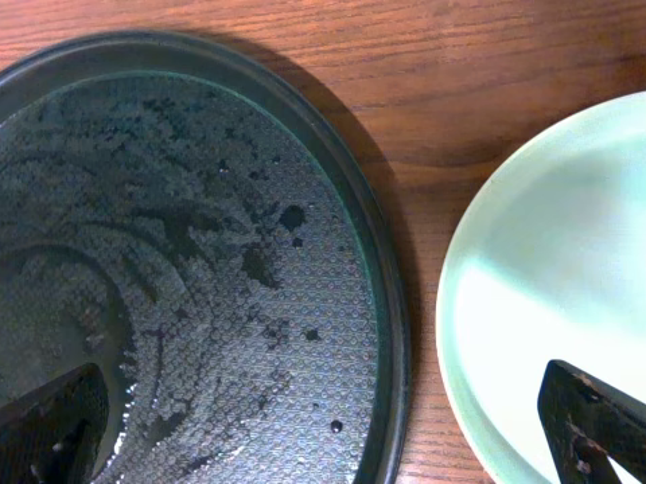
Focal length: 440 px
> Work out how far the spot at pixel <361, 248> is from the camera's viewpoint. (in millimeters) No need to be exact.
218 millimeters.
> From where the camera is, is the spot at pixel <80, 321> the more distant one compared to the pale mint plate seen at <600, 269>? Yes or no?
Yes.
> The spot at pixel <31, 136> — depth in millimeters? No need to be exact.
282 millimeters.
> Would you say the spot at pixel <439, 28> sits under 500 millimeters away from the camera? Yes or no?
Yes.
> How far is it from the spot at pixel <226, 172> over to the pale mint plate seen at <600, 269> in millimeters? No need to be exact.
190 millimeters.
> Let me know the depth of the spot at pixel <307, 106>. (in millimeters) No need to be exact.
225 millimeters.
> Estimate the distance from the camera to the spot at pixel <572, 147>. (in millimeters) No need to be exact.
184 millimeters.
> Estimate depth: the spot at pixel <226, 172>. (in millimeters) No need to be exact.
245 millimeters.
